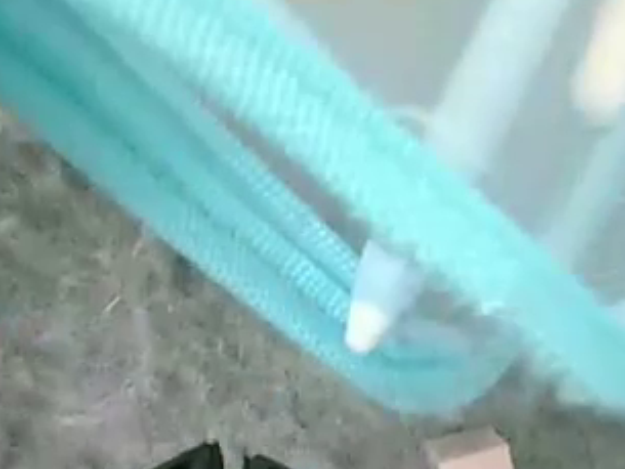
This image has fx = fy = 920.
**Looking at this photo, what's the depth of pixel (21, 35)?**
roughly 4.9 inches

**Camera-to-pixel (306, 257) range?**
roughly 5.3 inches

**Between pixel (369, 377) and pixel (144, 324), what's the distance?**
roughly 2.8 inches

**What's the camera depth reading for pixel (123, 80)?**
roughly 5.0 inches

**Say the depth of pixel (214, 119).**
roughly 5.1 inches

